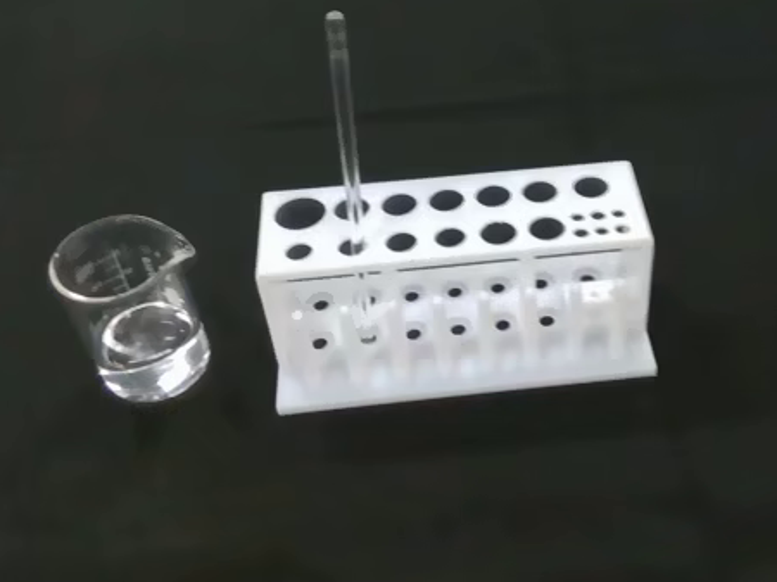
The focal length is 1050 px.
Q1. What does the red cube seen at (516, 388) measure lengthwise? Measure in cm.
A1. This photo doesn't show any red cube.

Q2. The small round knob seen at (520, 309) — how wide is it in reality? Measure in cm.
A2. I'd need a view that shows the small round knob, and this one doesn't.

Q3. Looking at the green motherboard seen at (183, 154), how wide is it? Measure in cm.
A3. I'd need a view that shows the green motherboard, and this one doesn't.

